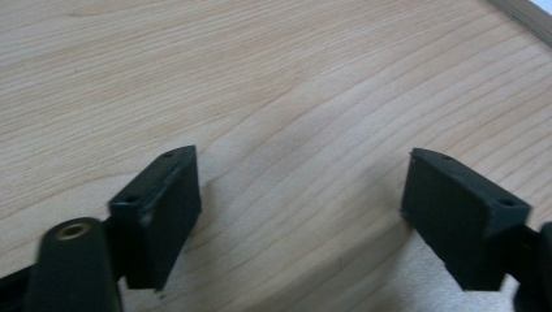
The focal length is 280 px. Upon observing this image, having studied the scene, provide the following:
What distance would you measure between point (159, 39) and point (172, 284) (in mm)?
113

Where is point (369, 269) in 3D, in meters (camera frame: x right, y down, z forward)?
(0.031, 0.037, 0.093)

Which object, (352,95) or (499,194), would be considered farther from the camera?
(352,95)

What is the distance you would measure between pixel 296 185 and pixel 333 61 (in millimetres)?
64

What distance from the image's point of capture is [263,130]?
0.116 m

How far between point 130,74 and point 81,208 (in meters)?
0.063

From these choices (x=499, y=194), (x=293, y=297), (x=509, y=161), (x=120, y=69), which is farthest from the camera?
(x=120, y=69)

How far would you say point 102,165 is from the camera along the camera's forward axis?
109 mm

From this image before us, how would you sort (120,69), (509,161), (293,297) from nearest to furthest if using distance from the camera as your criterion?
1. (293,297)
2. (509,161)
3. (120,69)

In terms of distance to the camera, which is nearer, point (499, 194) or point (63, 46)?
point (499, 194)

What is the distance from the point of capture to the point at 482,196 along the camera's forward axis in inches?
2.42

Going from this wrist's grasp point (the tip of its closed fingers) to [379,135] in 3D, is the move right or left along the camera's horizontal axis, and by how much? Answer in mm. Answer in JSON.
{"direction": "right", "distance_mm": 32}

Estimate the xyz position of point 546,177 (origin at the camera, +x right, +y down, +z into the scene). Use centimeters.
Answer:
(10.3, 0.8, 10.7)

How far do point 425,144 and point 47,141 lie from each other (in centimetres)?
15.2

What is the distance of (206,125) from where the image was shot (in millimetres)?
117

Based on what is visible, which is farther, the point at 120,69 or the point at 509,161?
the point at 120,69

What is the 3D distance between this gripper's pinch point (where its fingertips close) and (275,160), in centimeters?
1.2

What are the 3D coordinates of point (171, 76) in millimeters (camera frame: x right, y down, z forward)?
(-48, -37, 128)

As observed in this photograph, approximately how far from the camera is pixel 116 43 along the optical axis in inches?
5.42

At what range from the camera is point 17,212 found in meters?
0.100

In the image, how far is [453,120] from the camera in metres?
0.118

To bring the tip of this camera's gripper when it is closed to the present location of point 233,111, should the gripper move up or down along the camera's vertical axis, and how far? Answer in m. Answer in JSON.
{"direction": "up", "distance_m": 0.027}

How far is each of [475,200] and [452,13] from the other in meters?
0.130

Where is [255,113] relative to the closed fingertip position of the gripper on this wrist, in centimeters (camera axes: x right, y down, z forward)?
(-1.8, -2.6, 0.6)

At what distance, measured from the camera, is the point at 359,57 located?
13.4 cm

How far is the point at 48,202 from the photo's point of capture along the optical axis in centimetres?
10.2

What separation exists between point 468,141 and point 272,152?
3.12 inches
